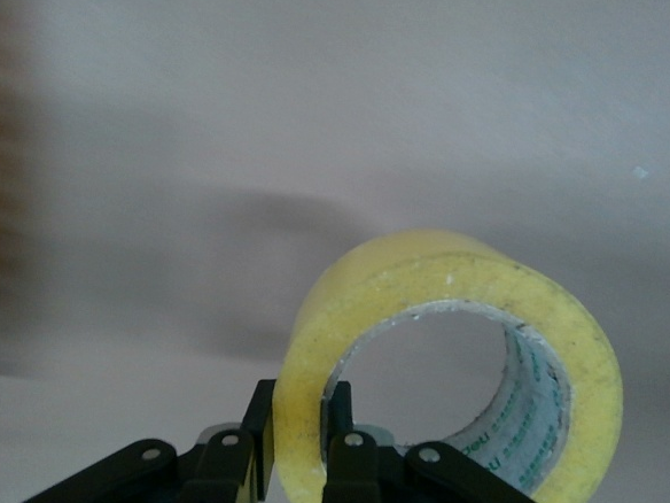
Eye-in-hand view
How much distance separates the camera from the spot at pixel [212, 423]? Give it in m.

about 0.324 m

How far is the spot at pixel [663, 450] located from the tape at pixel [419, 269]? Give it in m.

about 0.359 m

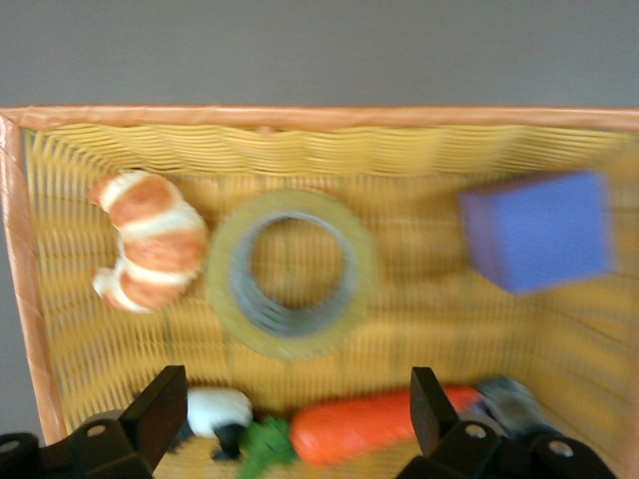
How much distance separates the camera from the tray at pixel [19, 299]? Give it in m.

about 0.241 m

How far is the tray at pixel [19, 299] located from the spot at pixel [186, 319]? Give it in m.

about 0.108 m

